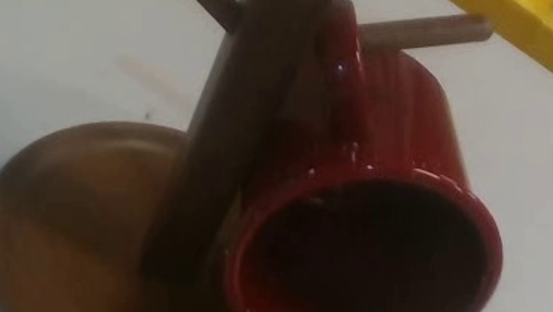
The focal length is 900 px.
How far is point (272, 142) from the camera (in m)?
0.317
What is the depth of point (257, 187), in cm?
31.1
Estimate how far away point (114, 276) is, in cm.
36.0
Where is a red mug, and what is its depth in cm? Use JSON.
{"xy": [364, 256], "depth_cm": 38.1}
